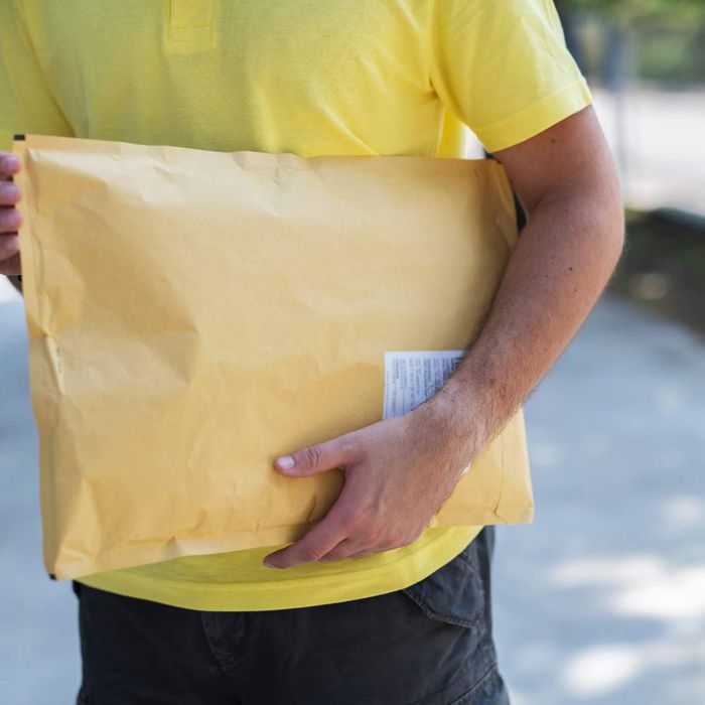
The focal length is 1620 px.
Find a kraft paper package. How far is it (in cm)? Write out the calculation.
Pixel: (243, 336)
Edges: (33, 397), (509, 252)
Apparent size = sqrt((509 - 33)^2 + (397 - 252)^2) = 498 px
Physical size ≈ 42.8 cm
Distance from the camera = focal length * physical size / apparent size = 1620 * 42.8 / 498 = 139.2 cm
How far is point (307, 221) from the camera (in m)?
1.437
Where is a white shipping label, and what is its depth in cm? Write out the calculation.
Pixel: (416, 379)
Edges: (383, 418), (441, 350)
Apparent size = sqrt((441 - 383)^2 + (418 - 350)^2) = 89 px
Physical size ≈ 8.0 cm
Distance from the camera = focal length * physical size / apparent size = 1620 * 8.0 / 89 = 145.6 cm
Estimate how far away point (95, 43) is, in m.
1.505
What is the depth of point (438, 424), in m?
1.418
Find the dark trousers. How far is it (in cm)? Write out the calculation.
Pixel: (302, 648)
Edges: (85, 660), (489, 636)
Apparent size = sqrt((489 - 85)^2 + (660 - 636)^2) = 405 px
Physical size ≈ 39.1 cm
Distance from the camera = focal length * physical size / apparent size = 1620 * 39.1 / 405 = 156.4 cm
